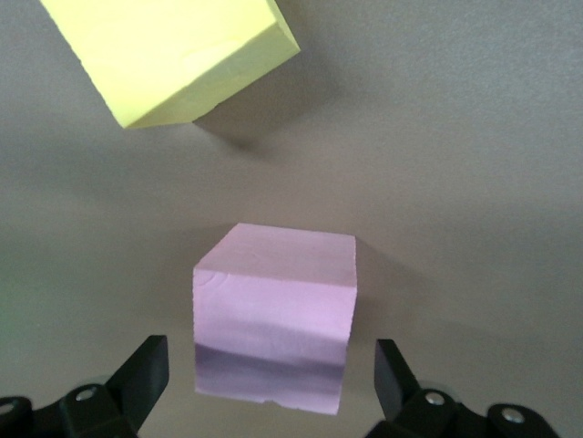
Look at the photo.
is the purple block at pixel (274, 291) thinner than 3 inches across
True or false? true
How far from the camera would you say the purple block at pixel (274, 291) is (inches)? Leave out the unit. 5.0
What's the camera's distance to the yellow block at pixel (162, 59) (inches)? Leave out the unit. 4.4
